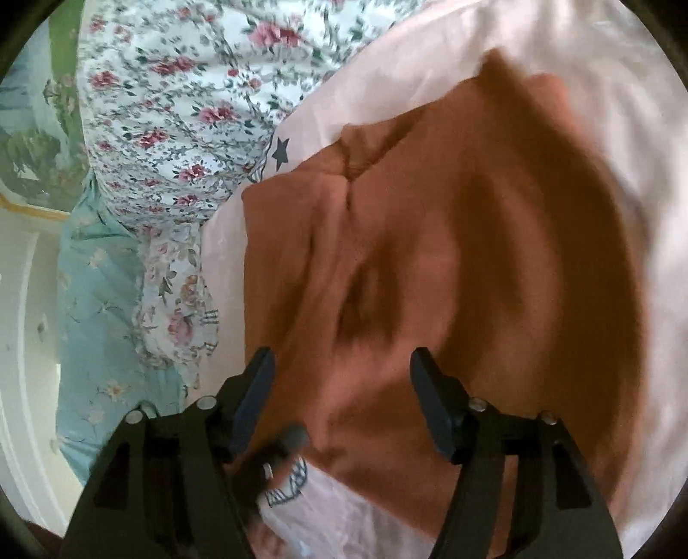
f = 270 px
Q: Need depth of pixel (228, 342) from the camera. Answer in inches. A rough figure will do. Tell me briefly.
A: The camera is separated from pixel (228, 342) by 18 in.
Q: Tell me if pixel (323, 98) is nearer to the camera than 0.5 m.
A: Yep
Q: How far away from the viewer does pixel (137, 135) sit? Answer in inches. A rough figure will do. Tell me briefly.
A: The distance from the camera to pixel (137, 135) is 10 in.
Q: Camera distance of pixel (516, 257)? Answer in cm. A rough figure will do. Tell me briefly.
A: Pixel (516, 257) sits 10 cm from the camera.
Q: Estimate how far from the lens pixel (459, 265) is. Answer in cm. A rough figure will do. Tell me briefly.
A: The distance between the lens and pixel (459, 265) is 13 cm.
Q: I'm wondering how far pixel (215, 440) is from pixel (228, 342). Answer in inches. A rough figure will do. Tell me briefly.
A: The distance of pixel (228, 342) from pixel (215, 440) is about 17 in.
